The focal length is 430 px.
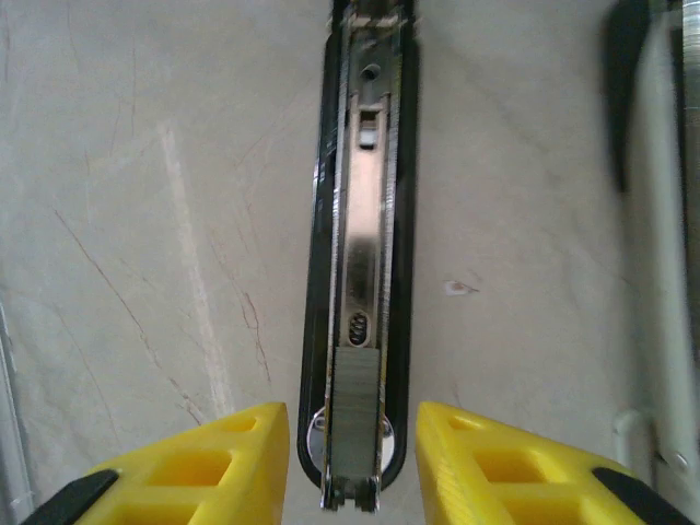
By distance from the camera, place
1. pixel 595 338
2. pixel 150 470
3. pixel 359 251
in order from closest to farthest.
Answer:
pixel 150 470, pixel 359 251, pixel 595 338

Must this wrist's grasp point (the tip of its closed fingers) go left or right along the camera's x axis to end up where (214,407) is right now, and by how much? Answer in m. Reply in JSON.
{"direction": "left", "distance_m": 0.048}

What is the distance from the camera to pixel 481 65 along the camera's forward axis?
14.2 cm

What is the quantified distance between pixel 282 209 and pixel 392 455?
90 mm

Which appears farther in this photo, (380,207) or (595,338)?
(595,338)

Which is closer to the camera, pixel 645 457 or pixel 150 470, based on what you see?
pixel 150 470

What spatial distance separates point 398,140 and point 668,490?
0.13m

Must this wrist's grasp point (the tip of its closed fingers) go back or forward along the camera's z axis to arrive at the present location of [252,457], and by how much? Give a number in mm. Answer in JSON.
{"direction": "back", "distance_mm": 26}

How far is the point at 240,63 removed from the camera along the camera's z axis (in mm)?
148

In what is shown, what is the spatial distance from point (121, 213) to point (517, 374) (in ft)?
0.49

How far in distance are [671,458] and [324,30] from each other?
17.1 centimetres

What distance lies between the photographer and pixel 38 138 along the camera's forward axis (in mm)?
154

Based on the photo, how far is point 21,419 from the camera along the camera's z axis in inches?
6.18

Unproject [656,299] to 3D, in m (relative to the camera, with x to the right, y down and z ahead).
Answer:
(0.091, 0.010, 0.124)

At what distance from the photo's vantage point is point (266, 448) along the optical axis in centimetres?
7.3

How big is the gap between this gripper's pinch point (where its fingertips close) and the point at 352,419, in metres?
0.03

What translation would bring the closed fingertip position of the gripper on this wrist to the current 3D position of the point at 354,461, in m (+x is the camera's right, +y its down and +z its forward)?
(0.001, 0.020, 0.026)

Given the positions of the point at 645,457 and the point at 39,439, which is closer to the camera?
the point at 645,457

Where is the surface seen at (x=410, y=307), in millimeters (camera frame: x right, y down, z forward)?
(22, 15, 144)

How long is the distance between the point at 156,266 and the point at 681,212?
0.16 metres

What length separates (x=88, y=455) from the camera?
0.15 m

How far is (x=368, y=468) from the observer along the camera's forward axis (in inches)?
4.68

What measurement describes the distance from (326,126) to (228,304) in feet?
0.23

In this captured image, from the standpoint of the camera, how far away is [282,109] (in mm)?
147

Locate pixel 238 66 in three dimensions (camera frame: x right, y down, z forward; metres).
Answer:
(-0.037, -0.069, 0.148)

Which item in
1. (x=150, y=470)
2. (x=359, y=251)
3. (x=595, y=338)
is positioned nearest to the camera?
(x=150, y=470)

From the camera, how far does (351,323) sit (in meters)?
0.12
